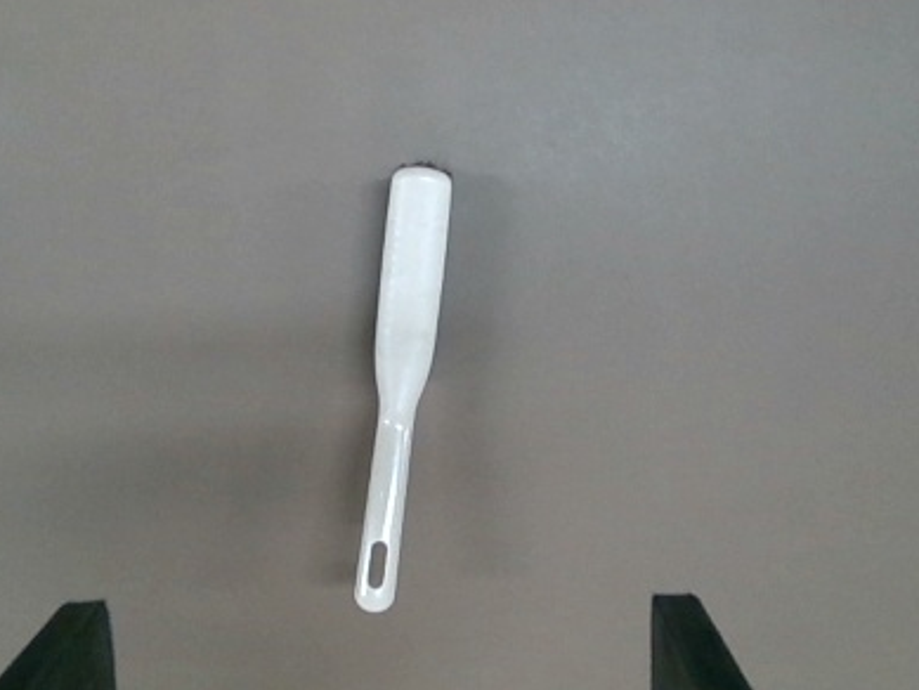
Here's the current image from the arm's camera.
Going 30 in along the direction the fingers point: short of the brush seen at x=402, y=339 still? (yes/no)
no
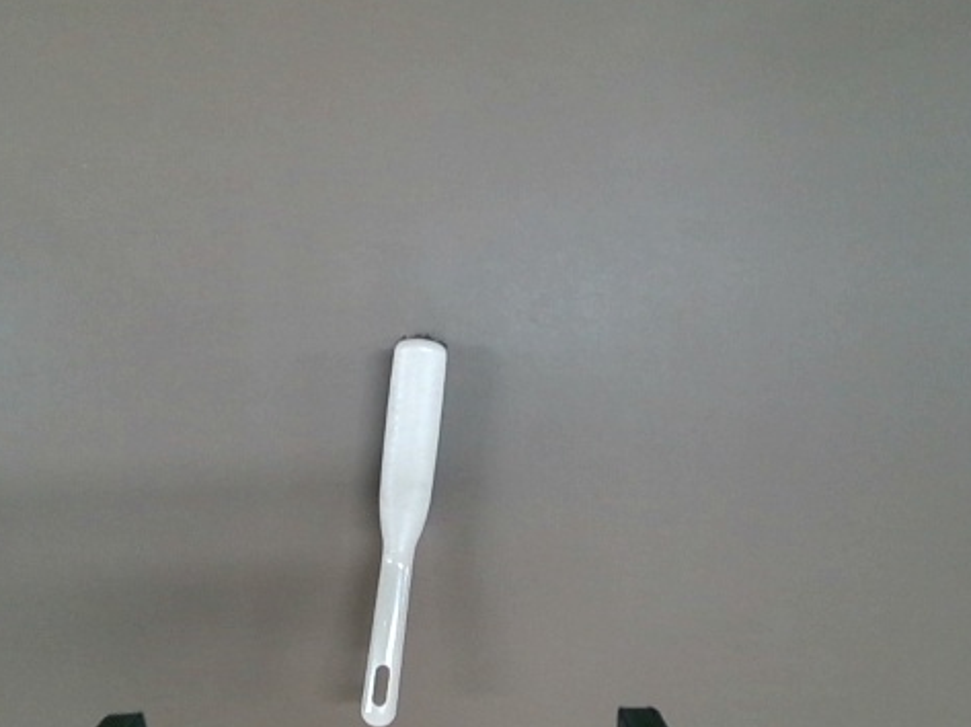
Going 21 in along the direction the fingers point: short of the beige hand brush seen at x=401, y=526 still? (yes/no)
no
